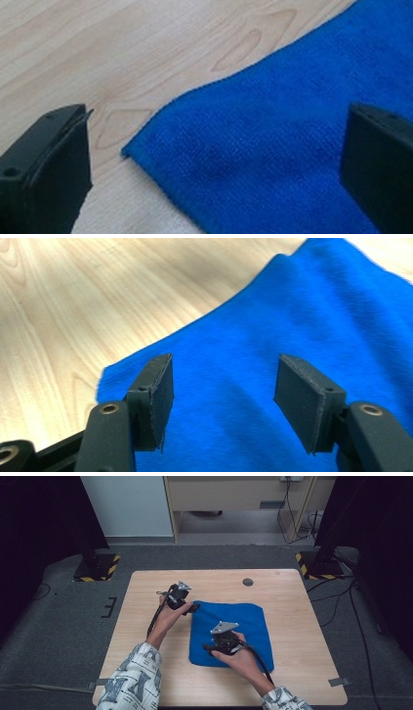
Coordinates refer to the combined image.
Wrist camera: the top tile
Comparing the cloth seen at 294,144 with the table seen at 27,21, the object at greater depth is the table.
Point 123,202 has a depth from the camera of 15.5 centimetres.
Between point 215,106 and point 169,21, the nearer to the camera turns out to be point 215,106.
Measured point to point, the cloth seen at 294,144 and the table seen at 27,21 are 15.6 centimetres apart.
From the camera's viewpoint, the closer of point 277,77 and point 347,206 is point 347,206.
